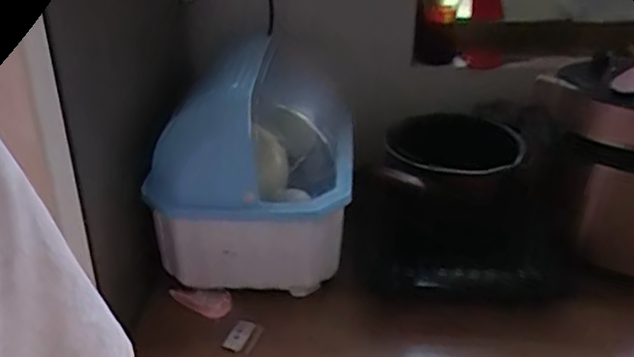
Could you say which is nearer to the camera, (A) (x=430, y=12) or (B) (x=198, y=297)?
(B) (x=198, y=297)

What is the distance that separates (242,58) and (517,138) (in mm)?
405

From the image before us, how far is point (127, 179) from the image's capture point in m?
0.776

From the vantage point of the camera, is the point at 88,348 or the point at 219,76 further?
the point at 219,76

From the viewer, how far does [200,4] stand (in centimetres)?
98.2

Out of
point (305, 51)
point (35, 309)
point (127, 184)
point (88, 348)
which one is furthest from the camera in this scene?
point (305, 51)

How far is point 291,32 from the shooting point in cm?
96.4

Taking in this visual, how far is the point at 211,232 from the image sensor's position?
825 millimetres

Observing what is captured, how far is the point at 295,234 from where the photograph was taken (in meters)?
0.844

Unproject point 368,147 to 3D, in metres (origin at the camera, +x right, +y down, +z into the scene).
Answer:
(0.073, -0.044, 0.921)

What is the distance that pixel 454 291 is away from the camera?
0.873 meters

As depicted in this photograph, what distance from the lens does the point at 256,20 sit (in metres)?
0.956

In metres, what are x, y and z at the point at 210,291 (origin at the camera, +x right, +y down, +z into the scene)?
(-0.145, 0.155, 0.891)

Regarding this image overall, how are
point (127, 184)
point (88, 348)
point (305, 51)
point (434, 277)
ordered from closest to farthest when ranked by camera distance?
point (88, 348) < point (127, 184) < point (434, 277) < point (305, 51)

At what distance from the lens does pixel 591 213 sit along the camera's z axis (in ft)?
2.888

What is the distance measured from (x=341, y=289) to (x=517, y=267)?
0.246m

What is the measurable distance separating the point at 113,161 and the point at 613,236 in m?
0.667

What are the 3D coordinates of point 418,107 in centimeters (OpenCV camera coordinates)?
(15.8, -11.1, 101.3)

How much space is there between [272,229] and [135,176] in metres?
0.182

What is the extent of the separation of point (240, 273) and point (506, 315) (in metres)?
0.353

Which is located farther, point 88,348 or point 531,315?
point 531,315

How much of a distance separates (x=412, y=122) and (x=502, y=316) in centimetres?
31.9

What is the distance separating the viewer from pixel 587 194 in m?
0.855
